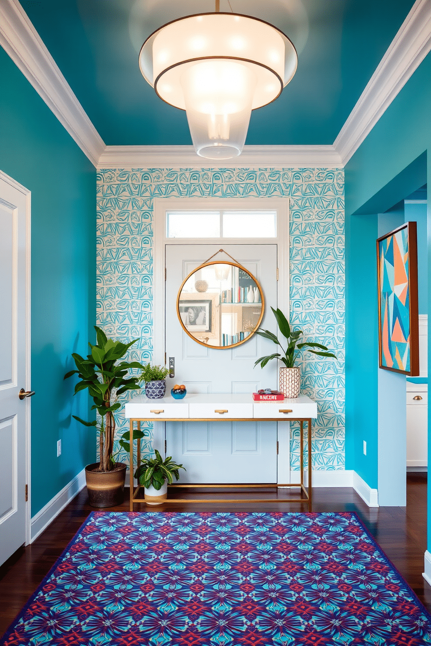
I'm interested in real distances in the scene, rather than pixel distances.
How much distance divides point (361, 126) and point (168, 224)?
5.60 ft

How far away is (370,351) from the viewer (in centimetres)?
355

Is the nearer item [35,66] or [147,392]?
[35,66]

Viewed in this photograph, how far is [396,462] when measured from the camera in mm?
3340

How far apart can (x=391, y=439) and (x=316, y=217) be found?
1901mm

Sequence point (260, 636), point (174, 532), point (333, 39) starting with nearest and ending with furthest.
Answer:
point (260, 636)
point (333, 39)
point (174, 532)

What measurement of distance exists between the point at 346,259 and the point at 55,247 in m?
2.32

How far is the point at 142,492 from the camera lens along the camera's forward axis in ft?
12.1

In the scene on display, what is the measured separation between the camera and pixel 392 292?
3160mm

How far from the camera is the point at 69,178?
3297mm

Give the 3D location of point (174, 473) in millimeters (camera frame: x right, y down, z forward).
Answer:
(-316, 1160, 3480)

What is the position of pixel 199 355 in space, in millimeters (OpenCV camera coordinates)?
(-139, 279, 3846)

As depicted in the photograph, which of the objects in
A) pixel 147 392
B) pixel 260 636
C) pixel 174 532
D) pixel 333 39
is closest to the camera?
pixel 260 636

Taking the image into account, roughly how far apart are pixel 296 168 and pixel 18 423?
296 centimetres

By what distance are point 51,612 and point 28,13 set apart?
2862 millimetres

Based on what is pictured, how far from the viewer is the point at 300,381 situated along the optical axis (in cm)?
369

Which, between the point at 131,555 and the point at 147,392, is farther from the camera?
the point at 147,392

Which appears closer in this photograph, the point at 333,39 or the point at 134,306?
the point at 333,39

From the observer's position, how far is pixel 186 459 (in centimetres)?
383

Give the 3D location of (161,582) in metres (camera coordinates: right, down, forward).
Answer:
(-0.28, 1.34, 2.33)

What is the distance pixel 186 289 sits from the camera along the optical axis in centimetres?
385

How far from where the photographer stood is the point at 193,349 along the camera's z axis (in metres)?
3.85

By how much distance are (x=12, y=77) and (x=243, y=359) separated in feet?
8.31
